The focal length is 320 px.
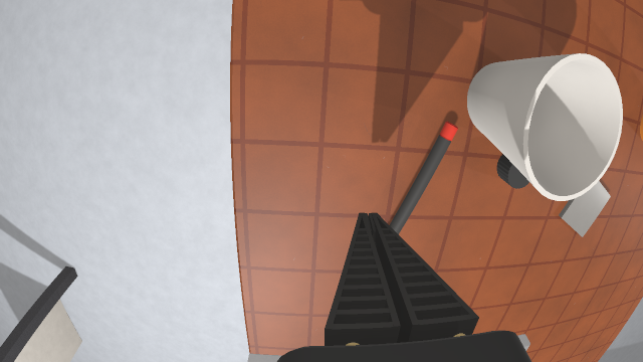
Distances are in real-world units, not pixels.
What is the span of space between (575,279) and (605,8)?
0.292 meters

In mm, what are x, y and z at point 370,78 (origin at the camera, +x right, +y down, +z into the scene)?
(32, -66, 201)

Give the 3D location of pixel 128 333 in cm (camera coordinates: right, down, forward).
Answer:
(-105.0, 82.6, 139.9)

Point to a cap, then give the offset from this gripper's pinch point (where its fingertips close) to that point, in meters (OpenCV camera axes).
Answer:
[510,173], offset (0.114, -0.031, 0.025)

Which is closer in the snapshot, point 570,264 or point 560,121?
point 560,121

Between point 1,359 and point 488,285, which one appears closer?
point 488,285

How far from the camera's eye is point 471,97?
0.647ft

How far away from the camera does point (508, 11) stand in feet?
0.594

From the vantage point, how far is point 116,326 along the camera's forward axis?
4.530 feet

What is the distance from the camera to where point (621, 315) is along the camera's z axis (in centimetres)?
33.8

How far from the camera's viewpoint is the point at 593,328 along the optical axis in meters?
0.338

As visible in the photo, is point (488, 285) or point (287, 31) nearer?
point (287, 31)

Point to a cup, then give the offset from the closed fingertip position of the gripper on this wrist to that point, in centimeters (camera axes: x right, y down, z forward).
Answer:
(559, 121), offset (13.4, -6.6, -1.1)

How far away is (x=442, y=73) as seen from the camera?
0.200 m

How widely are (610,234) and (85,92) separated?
1409 mm

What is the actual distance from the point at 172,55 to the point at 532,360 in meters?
1.162

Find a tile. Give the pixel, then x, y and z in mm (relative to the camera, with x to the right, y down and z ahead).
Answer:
(585, 208), at (258, 27, 242)

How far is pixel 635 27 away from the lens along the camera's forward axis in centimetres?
17.6

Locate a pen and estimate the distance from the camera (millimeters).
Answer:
(424, 176), 219 millimeters

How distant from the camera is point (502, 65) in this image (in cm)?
16.9

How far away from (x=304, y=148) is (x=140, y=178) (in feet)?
3.495
